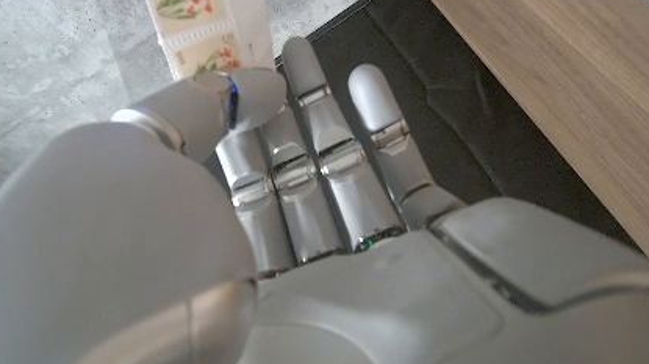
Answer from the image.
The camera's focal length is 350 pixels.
I need to know which of pixel (136, 91) and pixel (78, 13) is farther from the camera.
1: pixel (136, 91) 2: pixel (78, 13)
=> 1
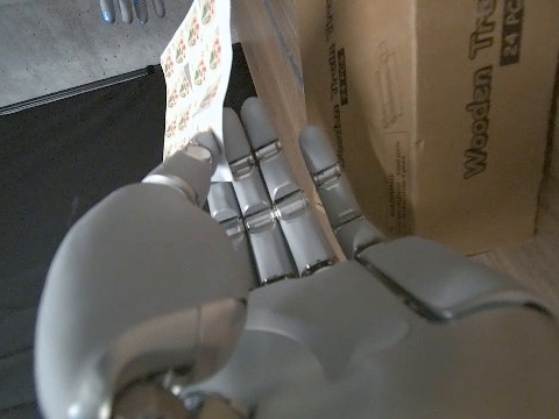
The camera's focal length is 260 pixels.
I need to know which of pixel (9, 376) and pixel (429, 63) is farther from the camera.
1: pixel (9, 376) 2: pixel (429, 63)
=> 1
